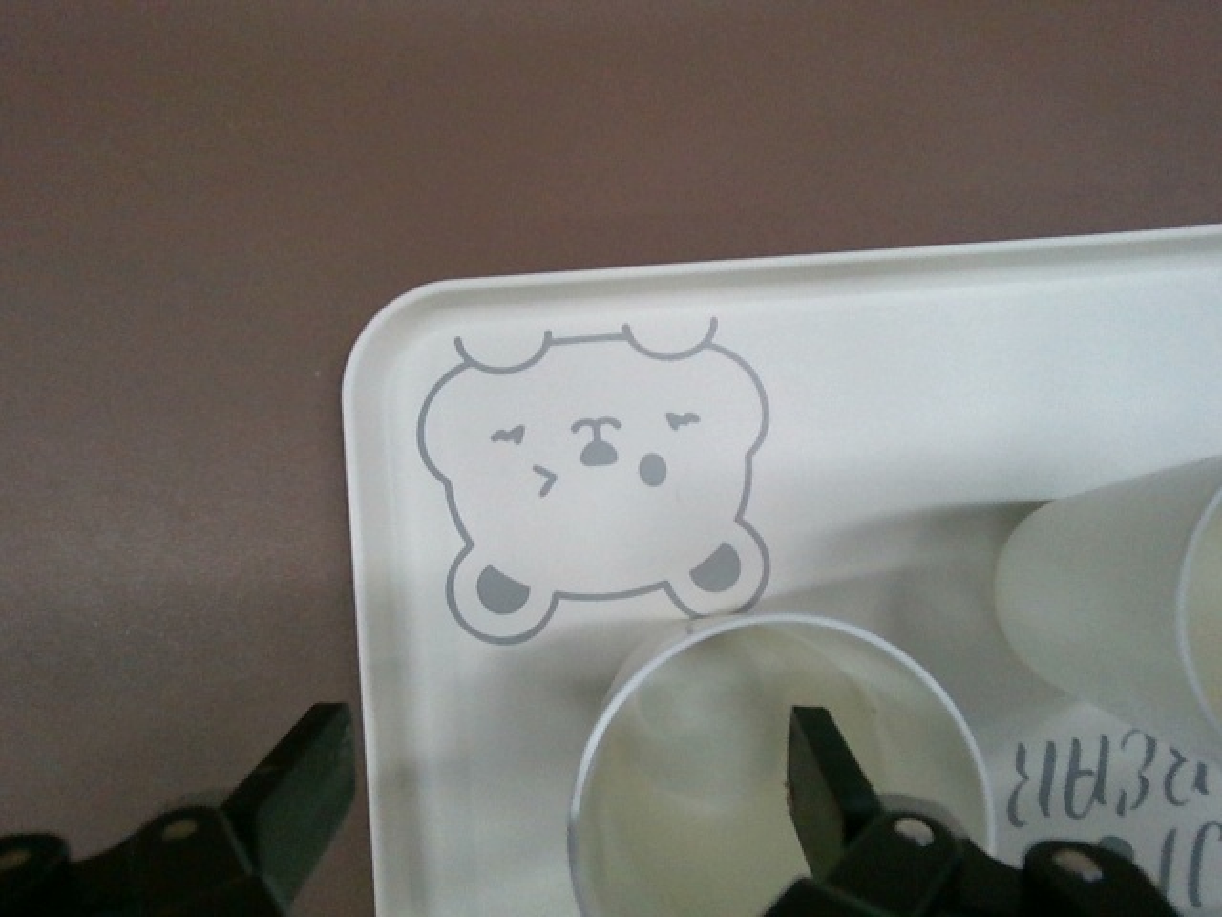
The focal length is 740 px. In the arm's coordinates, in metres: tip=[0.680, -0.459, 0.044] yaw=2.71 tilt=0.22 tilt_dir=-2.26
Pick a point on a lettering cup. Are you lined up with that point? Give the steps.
Lettering cup: at (680, 830)
Going straight down, the gripper lands at: (572, 705)
Offset right in the image ≈ 0.029 m
Offset up in the image ≈ -0.035 m
Image right, in the arm's axes = (cos(yaw), sin(yaw)) = (cos(2.71), sin(2.71)) = (-0.908, 0.418)
Image up, in the arm's axes = (-sin(yaw), cos(yaw)) = (-0.418, -0.908)
Move = offset right × image right + offset up × image up = 0.029 × (-0.908, 0.418) + (-0.035) × (-0.418, -0.908) = (-0.012, 0.044) m
Goal = tip + move = (0.680, -0.459) + (-0.012, 0.044) = (0.668, -0.415) m
Distance to move = √((-0.012)² + 0.044²) = 0.046 m
Lined up (within 0.02 m)? 0.046 ≥ 0.02, so no
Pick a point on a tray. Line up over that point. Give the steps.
Tray: at (596, 457)
Going straight down, the gripper lands at: (572, 705)
Offset right in the image ≈ 0.008 m
Offset up in the image ≈ 0.071 m
Image right, in the arm's axes = (cos(yaw), sin(yaw)) = (cos(2.71), sin(2.71)) = (-0.908, 0.418)
Image up, in the arm's axes = (-sin(yaw), cos(yaw)) = (-0.418, -0.908)
Move = offset right × image right + offset up × image up = 0.008 × (-0.908, 0.418) + 0.071 × (-0.418, -0.908) = (-0.037, -0.061) m
Goal = tip + move = (0.680, -0.459) + (-0.037, -0.061) = (0.643, -0.520) m
Distance to move = √((-0.037)² + (-0.061)²) = 0.071 m
Already lined up (within 0.02 m)? 0.071 ≥ 0.02, so no
